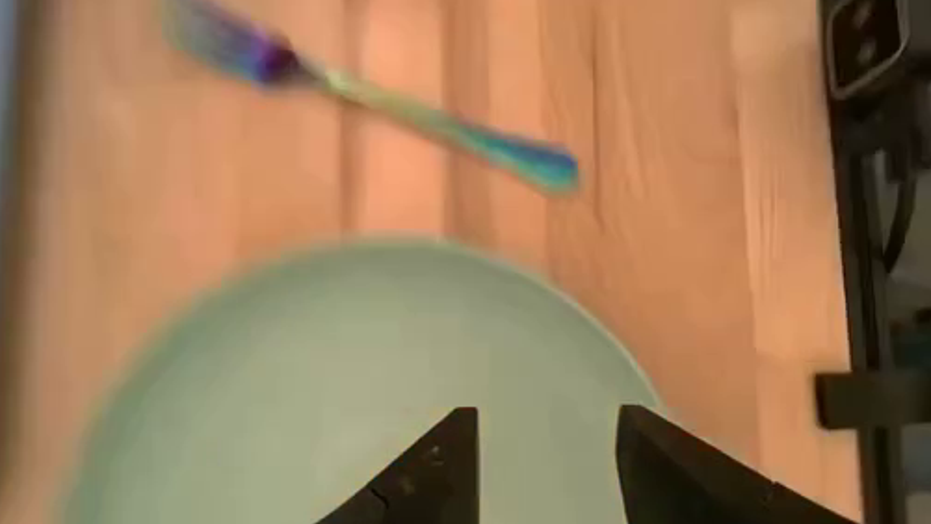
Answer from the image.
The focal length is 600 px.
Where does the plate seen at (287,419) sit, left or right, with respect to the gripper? Left, as far as I can tell.
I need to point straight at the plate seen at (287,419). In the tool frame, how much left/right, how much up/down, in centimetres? Move 10.3 centimetres left and 7.2 centimetres down.
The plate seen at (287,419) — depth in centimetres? Its depth is about 26.7 centimetres.
